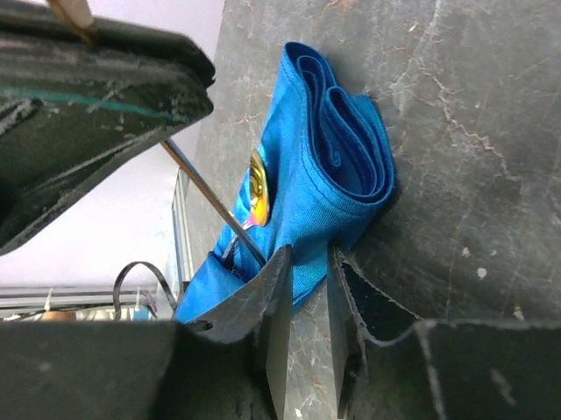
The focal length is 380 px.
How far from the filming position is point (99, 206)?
0.621m

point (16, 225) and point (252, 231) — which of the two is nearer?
point (16, 225)

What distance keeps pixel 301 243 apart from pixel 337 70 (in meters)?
0.082

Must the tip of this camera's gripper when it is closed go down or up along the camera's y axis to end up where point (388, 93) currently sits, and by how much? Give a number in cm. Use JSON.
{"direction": "up", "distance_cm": 6.0}

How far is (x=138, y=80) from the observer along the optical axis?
0.084 metres

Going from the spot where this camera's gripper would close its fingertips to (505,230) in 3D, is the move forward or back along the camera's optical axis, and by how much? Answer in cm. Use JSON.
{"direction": "back", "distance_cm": 6.0}

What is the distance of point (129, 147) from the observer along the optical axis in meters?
0.100

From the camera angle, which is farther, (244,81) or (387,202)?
(244,81)

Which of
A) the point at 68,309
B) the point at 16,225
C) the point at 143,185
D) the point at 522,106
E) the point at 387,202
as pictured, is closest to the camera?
the point at 522,106

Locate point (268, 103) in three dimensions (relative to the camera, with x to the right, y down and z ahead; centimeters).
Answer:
(-0.7, -7.1, 25.4)

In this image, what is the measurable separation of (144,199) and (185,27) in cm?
28.4

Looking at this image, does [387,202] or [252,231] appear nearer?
[387,202]

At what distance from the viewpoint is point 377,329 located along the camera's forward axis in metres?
0.071

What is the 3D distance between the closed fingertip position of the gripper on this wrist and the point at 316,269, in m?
0.014

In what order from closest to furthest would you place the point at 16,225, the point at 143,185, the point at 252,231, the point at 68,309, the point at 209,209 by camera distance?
1. the point at 16,225
2. the point at 252,231
3. the point at 209,209
4. the point at 143,185
5. the point at 68,309

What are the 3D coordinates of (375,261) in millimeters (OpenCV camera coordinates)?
(35, 19, 137)

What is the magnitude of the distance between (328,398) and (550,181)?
12.7 cm

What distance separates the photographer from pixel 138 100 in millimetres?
87

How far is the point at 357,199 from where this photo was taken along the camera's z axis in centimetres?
12.6

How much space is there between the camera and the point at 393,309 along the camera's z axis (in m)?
0.083

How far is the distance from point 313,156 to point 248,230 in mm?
117

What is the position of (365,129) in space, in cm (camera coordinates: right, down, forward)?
(3.2, -3.0, 13.9)

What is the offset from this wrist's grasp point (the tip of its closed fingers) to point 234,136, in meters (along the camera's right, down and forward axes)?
(-0.050, -0.080, 0.177)

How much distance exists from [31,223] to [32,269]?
663 millimetres

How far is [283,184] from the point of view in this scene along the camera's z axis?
181 mm

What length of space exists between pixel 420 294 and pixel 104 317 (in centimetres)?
71.6

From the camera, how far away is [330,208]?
0.131m
